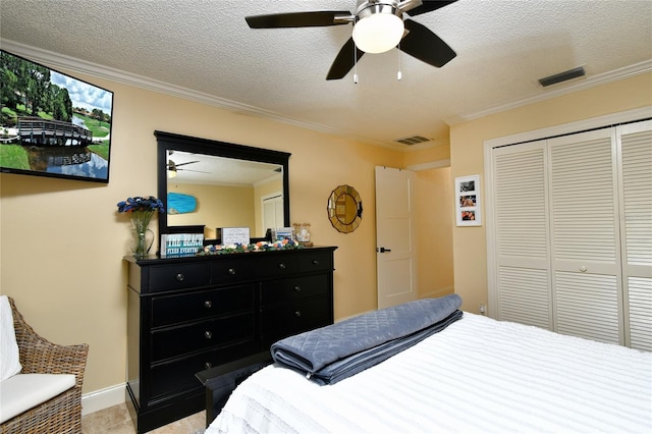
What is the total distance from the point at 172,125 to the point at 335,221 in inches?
82.8

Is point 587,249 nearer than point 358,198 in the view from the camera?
Yes

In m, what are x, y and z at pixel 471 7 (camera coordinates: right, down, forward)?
(0.84, -1.22, 1.75)

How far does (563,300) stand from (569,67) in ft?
6.61

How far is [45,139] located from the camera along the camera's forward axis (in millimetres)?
1931

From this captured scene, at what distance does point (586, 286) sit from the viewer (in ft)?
8.74

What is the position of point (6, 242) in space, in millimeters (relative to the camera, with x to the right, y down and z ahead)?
(-2094, 170, 1973)

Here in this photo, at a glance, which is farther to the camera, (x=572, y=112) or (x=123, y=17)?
(x=572, y=112)

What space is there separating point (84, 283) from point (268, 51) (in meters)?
2.17

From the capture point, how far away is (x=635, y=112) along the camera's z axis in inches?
96.4

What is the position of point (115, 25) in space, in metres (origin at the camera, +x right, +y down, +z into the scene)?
(-1.29, -1.17, 1.84)

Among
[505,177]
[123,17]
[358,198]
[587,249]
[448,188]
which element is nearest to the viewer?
[123,17]

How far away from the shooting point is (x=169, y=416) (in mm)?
2072

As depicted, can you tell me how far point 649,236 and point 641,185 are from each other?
1.34 feet

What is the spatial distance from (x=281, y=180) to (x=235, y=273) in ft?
4.28

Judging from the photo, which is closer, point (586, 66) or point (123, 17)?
point (123, 17)

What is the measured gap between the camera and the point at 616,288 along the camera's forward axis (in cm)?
251

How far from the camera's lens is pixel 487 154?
329 cm

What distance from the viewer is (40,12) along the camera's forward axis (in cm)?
171

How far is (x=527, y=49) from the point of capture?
2.18 metres

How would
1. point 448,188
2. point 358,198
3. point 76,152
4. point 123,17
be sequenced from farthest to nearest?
point 448,188
point 358,198
point 76,152
point 123,17

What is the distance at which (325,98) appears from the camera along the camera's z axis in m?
2.93

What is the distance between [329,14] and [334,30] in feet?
1.89
